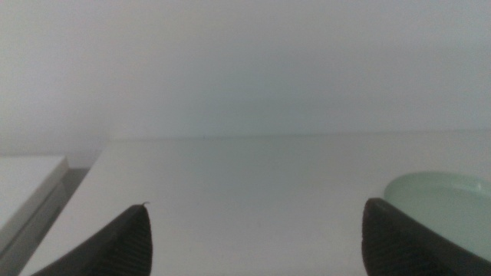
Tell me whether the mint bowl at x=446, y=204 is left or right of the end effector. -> Right
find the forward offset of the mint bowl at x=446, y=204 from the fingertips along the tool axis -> 30.3cm
